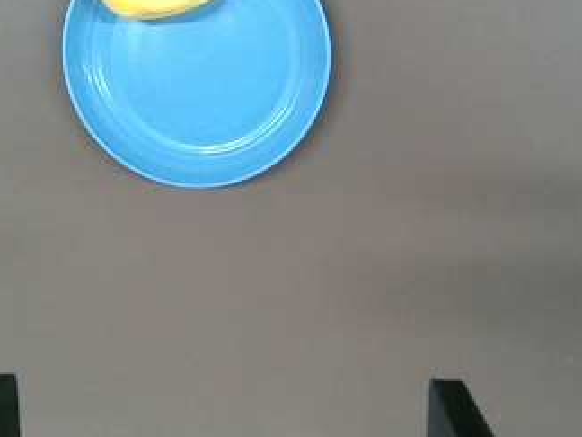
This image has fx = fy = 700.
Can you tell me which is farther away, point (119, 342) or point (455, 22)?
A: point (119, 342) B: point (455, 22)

A

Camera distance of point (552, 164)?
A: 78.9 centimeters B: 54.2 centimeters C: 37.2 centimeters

B

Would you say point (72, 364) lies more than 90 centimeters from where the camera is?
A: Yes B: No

B

